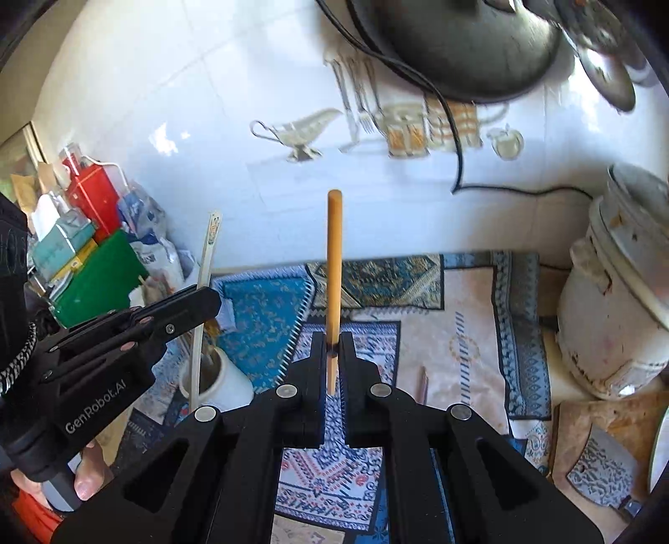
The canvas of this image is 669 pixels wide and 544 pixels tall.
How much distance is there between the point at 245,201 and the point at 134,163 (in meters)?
0.290

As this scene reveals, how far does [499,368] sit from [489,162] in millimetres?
289

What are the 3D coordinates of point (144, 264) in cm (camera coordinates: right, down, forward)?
(-37.0, -2.5, 42.9)

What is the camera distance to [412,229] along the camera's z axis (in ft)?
1.250

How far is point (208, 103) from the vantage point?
0.960ft

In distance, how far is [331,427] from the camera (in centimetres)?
31.4

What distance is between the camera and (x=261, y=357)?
42.7 centimetres

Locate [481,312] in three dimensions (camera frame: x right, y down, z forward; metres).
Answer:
(0.257, 0.060, 0.373)

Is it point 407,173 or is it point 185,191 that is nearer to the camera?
point 407,173

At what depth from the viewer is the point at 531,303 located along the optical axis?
306 mm

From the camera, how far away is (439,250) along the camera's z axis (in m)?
0.393

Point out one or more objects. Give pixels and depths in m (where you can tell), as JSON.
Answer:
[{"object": "white cup", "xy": [225, 381], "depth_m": 0.315}, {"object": "wooden chopstick", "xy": [334, 251]}]

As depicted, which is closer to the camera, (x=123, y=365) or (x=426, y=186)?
(x=123, y=365)

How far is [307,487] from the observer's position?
255 millimetres

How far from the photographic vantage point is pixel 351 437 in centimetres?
6.6

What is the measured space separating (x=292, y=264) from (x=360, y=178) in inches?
9.09

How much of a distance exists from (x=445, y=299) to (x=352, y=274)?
17.2cm

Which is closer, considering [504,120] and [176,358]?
[504,120]
